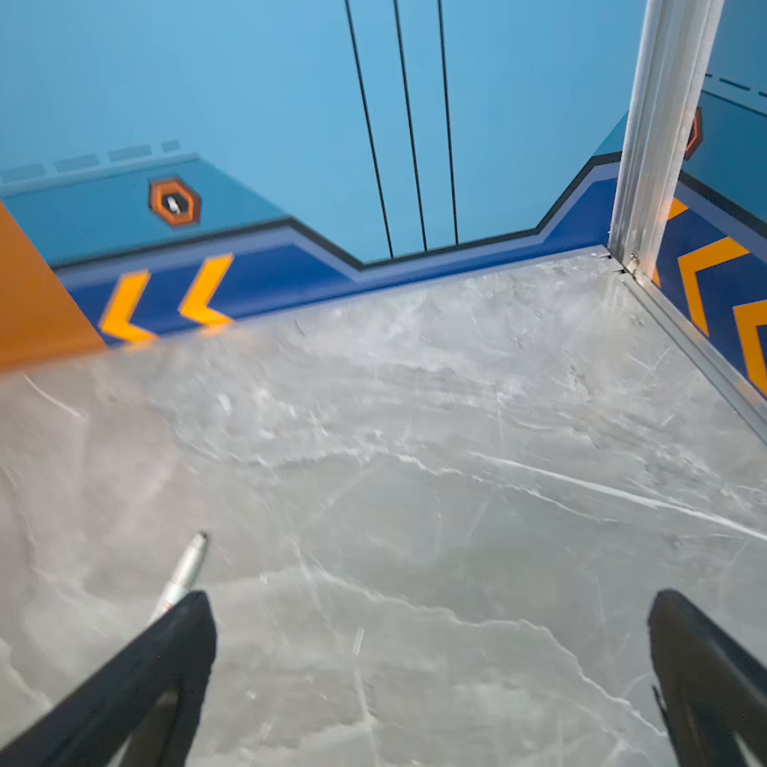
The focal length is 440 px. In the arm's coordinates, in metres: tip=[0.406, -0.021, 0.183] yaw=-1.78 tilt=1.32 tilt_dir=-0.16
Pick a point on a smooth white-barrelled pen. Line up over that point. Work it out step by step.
Smooth white-barrelled pen: pixel (194, 555)
Going straight down, the gripper lands at: (493, 765)
Error right in the image: about -0.180 m
Error up in the image: about 0.097 m
Image right, in the arm's axes = (cos(yaw), sin(yaw)) = (cos(-1.78), sin(-1.78)) = (-0.208, -0.978)
Image up, in the arm's axes = (-sin(yaw), cos(yaw)) = (0.978, -0.208)
Move = error right * image right + error up * image up = -0.180 * (-0.208, -0.978) + 0.097 * (0.978, -0.208) = (0.132, 0.156) m
Goal = tip + move = (0.406, -0.021) + (0.132, 0.156) = (0.538, 0.135) m
Length of the move = sqrt(0.132^2 + 0.156^2) = 0.204 m
Lined up to begin with (within 0.02 m)? 0.204 >= 0.02, so no
